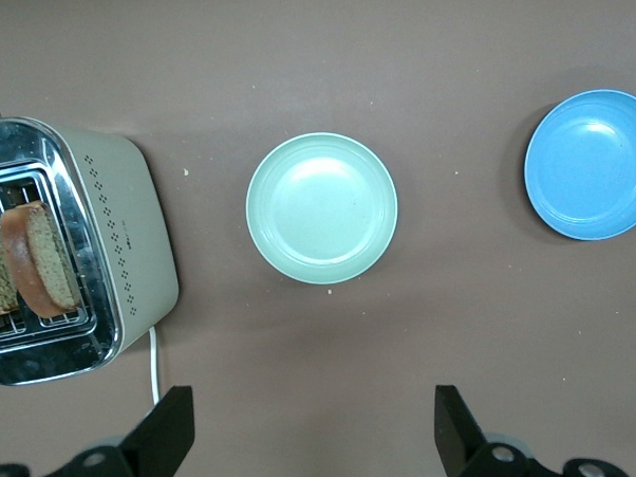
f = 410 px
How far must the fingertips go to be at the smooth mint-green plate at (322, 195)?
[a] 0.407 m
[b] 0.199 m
a

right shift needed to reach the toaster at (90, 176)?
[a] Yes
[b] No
b

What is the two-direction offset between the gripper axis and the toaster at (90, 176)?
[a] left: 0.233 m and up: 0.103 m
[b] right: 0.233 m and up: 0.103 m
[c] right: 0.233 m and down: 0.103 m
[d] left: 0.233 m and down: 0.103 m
a

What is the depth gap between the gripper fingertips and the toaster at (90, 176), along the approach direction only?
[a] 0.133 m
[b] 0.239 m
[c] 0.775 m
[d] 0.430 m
b

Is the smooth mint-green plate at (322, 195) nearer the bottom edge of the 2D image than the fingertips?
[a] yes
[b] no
b

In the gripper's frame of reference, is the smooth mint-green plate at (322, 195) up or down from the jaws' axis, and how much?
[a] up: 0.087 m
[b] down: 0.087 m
a

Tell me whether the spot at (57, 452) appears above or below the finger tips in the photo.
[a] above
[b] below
b

